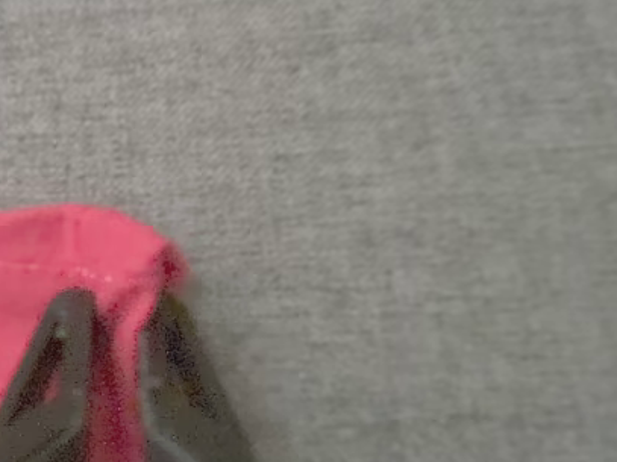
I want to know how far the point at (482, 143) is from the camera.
Looks like 11.3 centimetres.

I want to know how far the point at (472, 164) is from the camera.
Looks like 11.3 centimetres.

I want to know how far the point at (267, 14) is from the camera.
Looks like 11.5 centimetres.

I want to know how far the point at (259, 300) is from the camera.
Looks like 10.5 centimetres.

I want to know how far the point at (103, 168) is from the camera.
Looks like 10.6 centimetres.

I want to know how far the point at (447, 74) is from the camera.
Looks like 11.5 centimetres.

